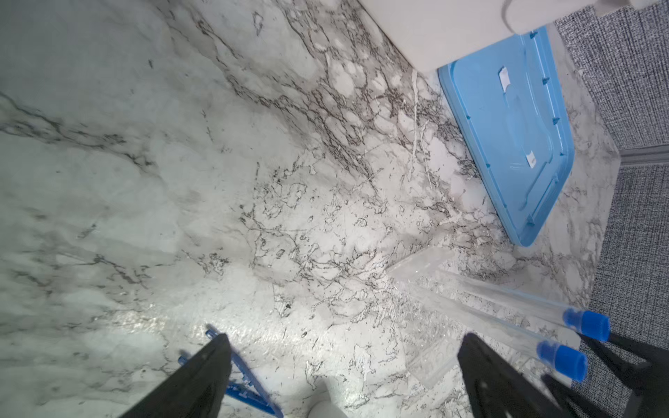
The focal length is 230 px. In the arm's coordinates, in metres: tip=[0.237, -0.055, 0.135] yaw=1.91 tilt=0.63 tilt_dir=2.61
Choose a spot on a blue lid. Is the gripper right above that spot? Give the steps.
Blue lid: at (512, 119)
Going straight down, the gripper lands at: (269, 266)
Offset right in the image ≈ 0.369 m
Offset up in the image ≈ 0.169 m
Image right, in the arm's axes = (cos(yaw), sin(yaw)) = (cos(1.91), sin(1.91)) = (-0.333, 0.943)
Image up, in the arm's axes = (-sin(yaw), cos(yaw)) = (-0.943, -0.333)
Move = offset right × image right + offset up × image up = 0.369 × (-0.333, 0.943) + 0.169 × (-0.943, -0.333) = (-0.282, 0.292) m
New position = tip + move = (0.237, -0.055) + (-0.282, 0.292) = (-0.045, 0.237) m
Length of the move = √((-0.282)² + 0.292²) = 0.406 m
Lined up (within 0.02 m)? 0.406 ≥ 0.02, so no
